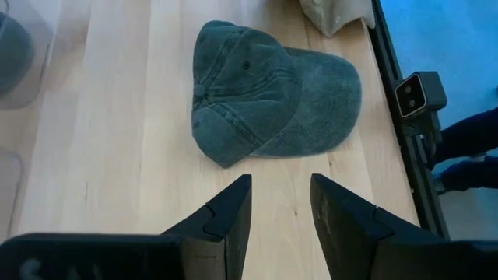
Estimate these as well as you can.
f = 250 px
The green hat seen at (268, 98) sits 193 mm from the gripper's fingertips.
